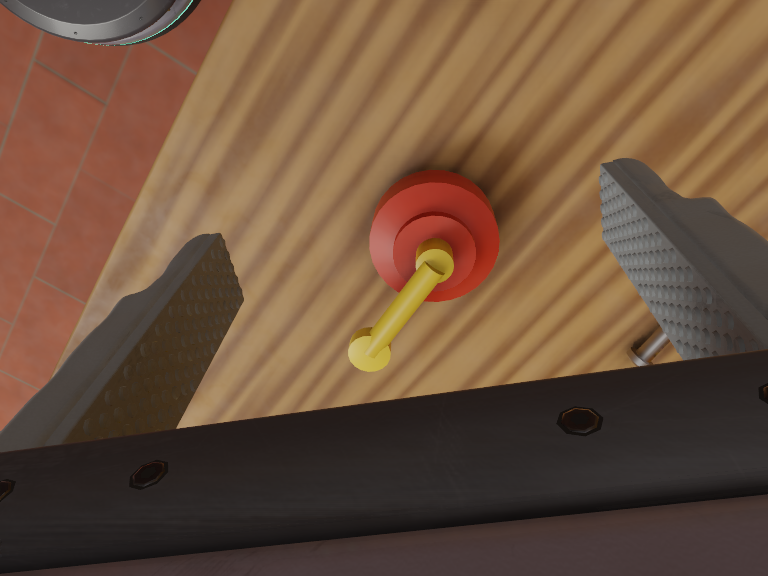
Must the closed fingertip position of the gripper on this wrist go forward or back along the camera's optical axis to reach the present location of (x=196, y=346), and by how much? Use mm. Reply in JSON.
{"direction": "back", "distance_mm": 26}

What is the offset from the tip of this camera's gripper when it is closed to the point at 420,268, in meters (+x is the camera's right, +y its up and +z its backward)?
(0.021, 0.000, -0.300)

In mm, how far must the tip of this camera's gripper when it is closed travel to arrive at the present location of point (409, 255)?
324

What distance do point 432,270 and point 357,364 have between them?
0.11 m

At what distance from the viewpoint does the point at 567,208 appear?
0.55 metres

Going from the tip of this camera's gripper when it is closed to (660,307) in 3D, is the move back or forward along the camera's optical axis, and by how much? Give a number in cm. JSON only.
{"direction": "back", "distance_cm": 4.9}

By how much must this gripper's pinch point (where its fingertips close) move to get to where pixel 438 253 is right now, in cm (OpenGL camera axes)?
(3.5, 1.1, -29.6)

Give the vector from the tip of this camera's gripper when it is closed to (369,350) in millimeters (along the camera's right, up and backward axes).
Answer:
(-20, -67, -330)

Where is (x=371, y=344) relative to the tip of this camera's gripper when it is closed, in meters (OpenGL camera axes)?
(-0.018, -0.062, -0.328)

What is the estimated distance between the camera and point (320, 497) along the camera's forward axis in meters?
0.07

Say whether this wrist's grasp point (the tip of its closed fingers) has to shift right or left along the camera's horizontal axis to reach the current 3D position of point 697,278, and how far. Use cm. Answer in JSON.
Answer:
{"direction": "right", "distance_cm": 4.9}

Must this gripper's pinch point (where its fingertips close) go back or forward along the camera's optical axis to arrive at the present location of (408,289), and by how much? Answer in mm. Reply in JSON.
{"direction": "forward", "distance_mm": 305}

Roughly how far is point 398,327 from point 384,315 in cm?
1.5

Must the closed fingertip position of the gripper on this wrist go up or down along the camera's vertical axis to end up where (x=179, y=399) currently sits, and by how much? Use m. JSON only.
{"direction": "down", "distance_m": 0.042}

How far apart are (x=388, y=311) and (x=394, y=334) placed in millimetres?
21

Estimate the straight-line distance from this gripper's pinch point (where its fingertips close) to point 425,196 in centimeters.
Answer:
32.2

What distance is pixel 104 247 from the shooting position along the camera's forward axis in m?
1.51

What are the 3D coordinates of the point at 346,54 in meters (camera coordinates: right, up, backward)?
(-0.030, 0.189, -0.501)

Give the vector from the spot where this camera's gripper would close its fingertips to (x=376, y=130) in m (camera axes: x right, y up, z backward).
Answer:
(-0.014, 0.119, -0.343)

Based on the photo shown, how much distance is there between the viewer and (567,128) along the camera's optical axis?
1.700 feet
